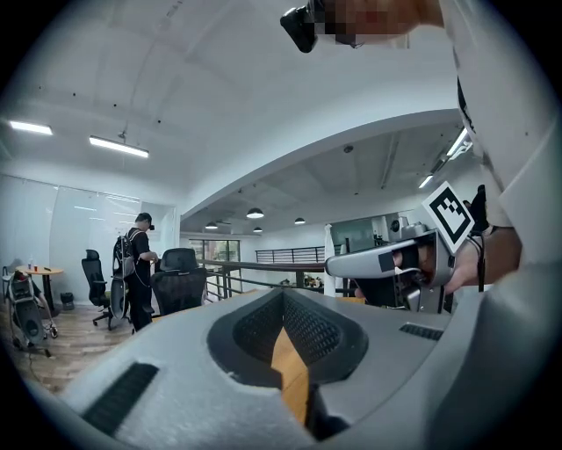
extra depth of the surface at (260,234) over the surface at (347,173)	4.44 metres
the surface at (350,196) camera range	6.21 metres
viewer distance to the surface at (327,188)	5.62 metres
